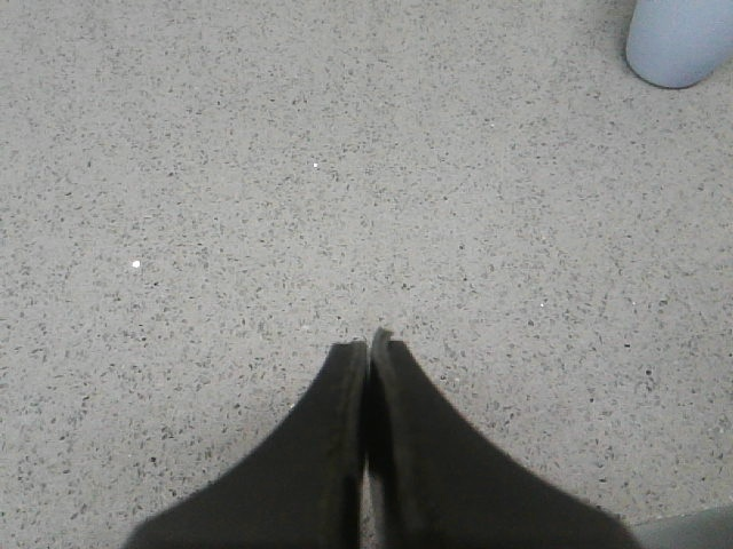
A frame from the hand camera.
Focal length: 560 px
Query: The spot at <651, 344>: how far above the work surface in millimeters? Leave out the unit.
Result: 0
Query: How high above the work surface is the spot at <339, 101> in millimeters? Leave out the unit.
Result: 0
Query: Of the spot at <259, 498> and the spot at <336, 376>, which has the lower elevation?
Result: spot at <336, 376>
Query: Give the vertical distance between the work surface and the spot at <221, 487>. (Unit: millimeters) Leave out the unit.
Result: 202
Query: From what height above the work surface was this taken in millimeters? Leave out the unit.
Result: 275
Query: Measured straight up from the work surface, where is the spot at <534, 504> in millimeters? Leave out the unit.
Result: 206
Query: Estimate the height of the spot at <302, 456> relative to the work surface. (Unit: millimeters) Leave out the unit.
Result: 197
